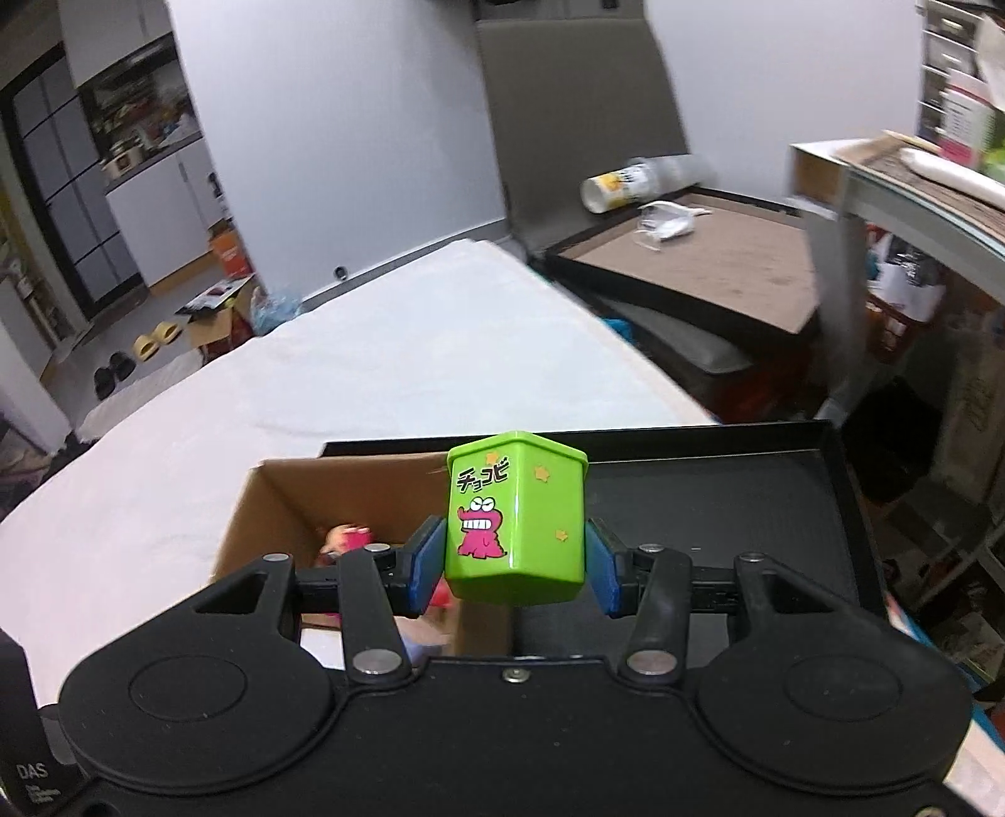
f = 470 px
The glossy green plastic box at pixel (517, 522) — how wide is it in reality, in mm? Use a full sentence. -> To fit around the glossy green plastic box at pixel (517, 522), the fingers should spread 40mm.
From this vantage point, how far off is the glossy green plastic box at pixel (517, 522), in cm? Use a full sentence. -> From the viewpoint of this photo, the glossy green plastic box at pixel (517, 522) is 12.0cm away.
